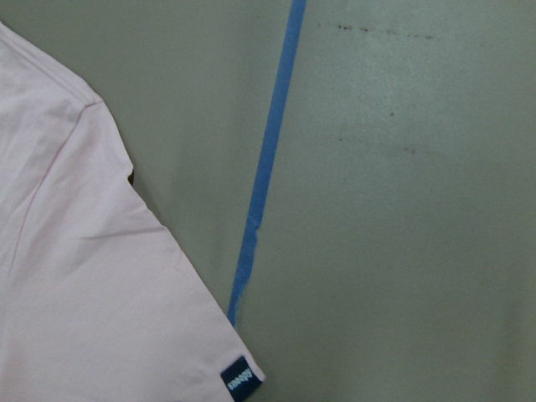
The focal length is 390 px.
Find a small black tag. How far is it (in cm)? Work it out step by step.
Pixel: (240, 381)
Endpoints: (228, 388), (252, 371)
Span in the image = √((252 − 228)² + (388 − 371)²) = 29 px
Actual span ≈ 1.8 cm
Depth = focal length × actual span ÷ span in the image = 390 × 1.8 ÷ 29 = 24.2 cm
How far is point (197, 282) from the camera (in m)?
0.250
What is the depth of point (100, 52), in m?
0.284
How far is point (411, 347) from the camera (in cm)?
23.3
